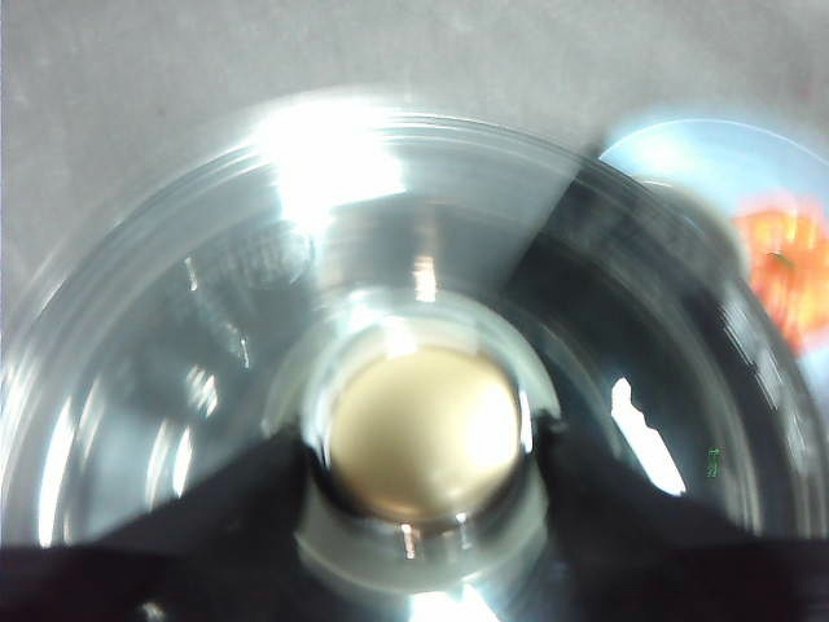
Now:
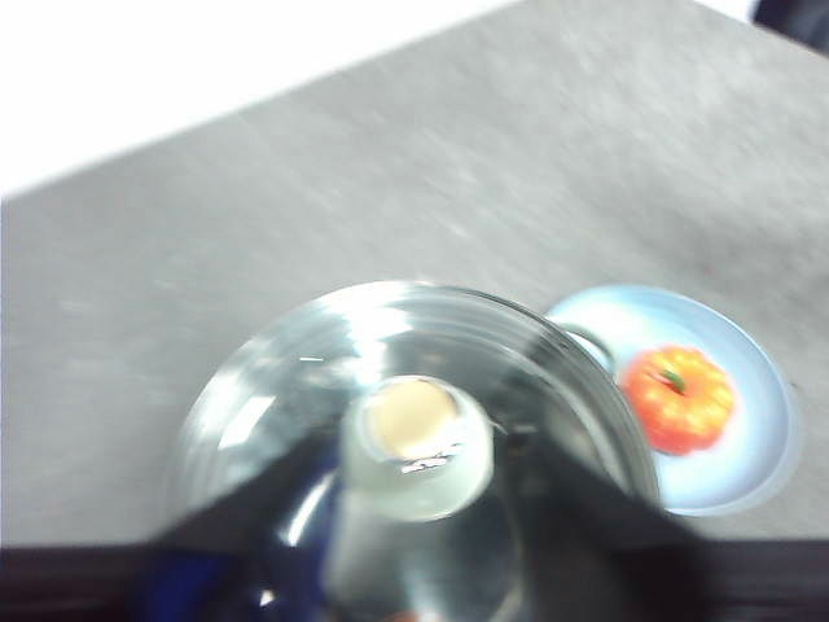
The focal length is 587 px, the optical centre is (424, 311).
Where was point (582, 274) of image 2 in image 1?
[634, 96]
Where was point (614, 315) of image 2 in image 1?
[678, 160]
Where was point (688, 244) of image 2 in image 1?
[781, 56]
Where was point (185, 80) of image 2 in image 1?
out of view
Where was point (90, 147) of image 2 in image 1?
out of view
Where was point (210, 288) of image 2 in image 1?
[84, 102]
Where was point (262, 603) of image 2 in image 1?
on the gripper
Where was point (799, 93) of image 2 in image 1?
out of view
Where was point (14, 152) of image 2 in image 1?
out of view
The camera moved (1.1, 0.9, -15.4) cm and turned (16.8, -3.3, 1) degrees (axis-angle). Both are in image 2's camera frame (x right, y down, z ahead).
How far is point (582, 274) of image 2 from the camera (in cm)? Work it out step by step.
Match in image 1: (634, 96)
Lens distortion: small
With the camera's turn undone = (634, 96) rotated by (-16.8, 3.3, -1) degrees = (657, 271)
Disparity in x = 657 - 582 = 75 px
Pixels from centre = 657 - 424 = 233 px
Depth = (focal length × move right - pixels from centre × move ahead) / disparity = (587 × 1.1 - 233 × (-15.4)) / 75 = (645.7 - (-3588.2)) / 75 = 4233.9 / 75 = 56.5 cm
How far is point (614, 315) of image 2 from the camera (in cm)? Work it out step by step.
Match in image 1: (678, 160)
Lens distortion: small
With the camera's turn undone = (678, 160) rotated by (-16.8, 3.3, -1) degrees = (709, 329)
Disparity in x = 709 - 614 = 95 px
Pixels from centre = 709 - 424 = 285 px
Depth = (focal length × move right - pixels from centre × move ahead) / disparity = (587 × 1.1 - 285 × (-15.4)) / 95 = (645.7 - (-4389)) / 95 = 5034.7 / 95 = 53.0 cm
